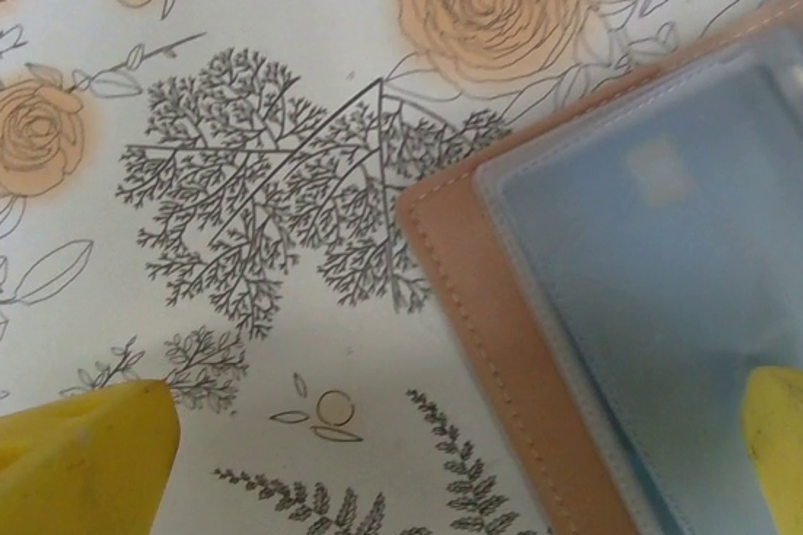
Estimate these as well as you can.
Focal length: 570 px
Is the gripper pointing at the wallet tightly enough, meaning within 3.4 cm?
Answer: No.
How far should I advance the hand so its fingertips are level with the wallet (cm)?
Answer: Approx. 2.5 cm.
